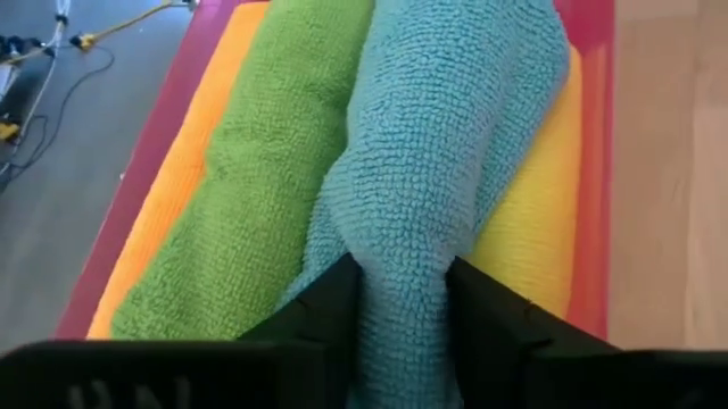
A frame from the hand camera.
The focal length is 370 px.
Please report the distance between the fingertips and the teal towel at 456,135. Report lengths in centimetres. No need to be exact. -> 4 cm
